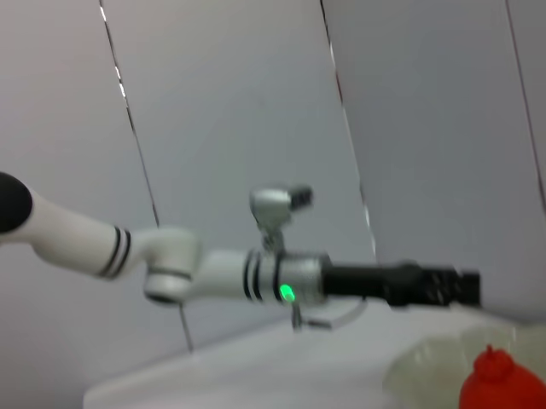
Pixel (x=106, y=348) lies at roughly 0.851 meters from the camera.
The distance of pixel (x=331, y=306) from pixel (x=105, y=70) is about 0.585 meters.
Along the camera's viewing axis, pixel (x=409, y=159) is 0.863 meters out.
Taking depth into account, pixel (x=155, y=85) and pixel (x=246, y=123) are 0.168 meters apart.
Between pixel (x=393, y=28) and pixel (x=331, y=306), the one more in the foreground is pixel (x=393, y=28).
In the real scene, pixel (x=106, y=348) and pixel (x=409, y=159) are separated by 0.587 meters, point to point.
